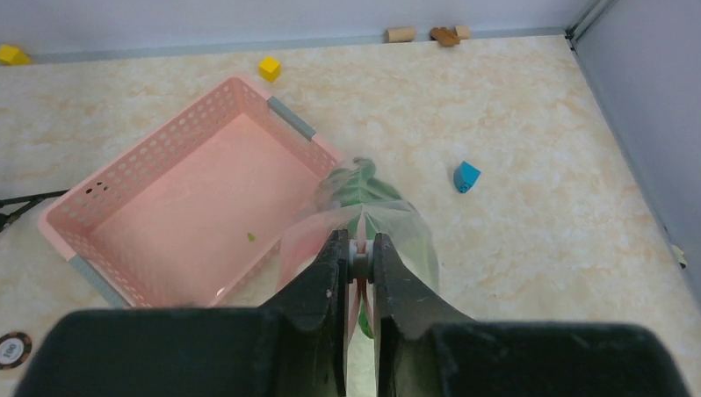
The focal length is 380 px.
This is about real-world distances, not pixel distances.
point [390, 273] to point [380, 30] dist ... 27 in
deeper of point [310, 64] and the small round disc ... point [310, 64]
